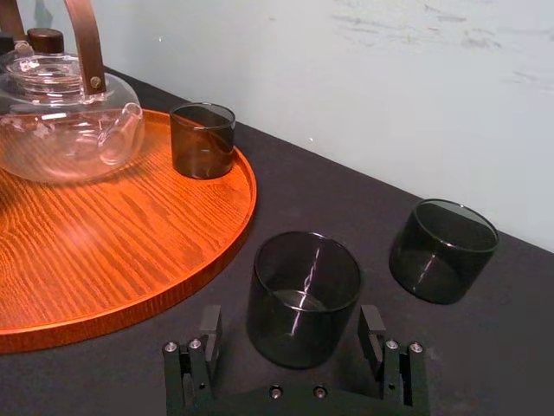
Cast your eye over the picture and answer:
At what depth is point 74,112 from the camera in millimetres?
289

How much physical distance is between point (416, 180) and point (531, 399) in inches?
10.33

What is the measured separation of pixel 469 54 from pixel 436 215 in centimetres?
17.4

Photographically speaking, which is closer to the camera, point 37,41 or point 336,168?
point 37,41

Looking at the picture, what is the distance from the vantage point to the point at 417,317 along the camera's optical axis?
0.857ft

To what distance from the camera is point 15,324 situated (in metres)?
0.21

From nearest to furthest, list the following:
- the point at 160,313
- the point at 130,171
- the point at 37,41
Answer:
the point at 160,313
the point at 37,41
the point at 130,171

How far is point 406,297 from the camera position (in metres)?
0.28

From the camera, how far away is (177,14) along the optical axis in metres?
0.51

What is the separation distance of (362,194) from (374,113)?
0.341 ft

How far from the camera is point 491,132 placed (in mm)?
359

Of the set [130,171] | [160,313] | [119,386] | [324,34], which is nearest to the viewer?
[119,386]

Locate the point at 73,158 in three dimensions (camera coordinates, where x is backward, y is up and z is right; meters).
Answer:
(-0.298, 0.049, -0.181)

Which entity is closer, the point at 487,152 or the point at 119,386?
the point at 119,386

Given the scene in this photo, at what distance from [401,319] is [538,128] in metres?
0.25

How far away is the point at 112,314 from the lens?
0.675 feet

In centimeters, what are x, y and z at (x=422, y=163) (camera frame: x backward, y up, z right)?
(-41.2, 6.1, 17.4)

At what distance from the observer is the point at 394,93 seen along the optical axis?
0.39 meters

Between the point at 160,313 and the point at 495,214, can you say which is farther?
the point at 495,214

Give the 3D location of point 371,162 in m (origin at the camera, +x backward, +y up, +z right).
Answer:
(-0.447, 0.067, 0.122)

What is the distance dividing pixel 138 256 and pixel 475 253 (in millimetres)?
253

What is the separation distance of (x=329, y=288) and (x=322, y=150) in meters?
0.28

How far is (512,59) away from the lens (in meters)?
0.32
